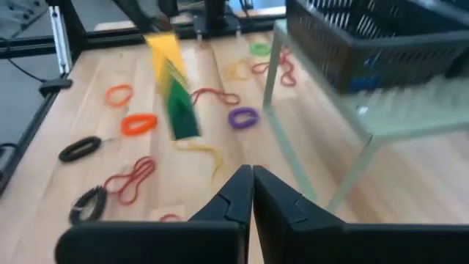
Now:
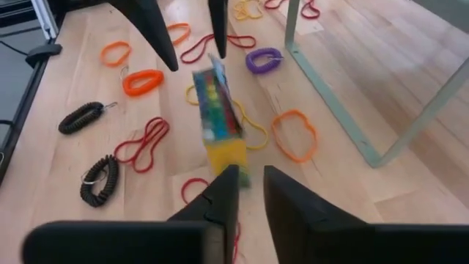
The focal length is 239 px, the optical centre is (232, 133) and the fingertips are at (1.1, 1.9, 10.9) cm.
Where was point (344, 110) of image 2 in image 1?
[302, 171]
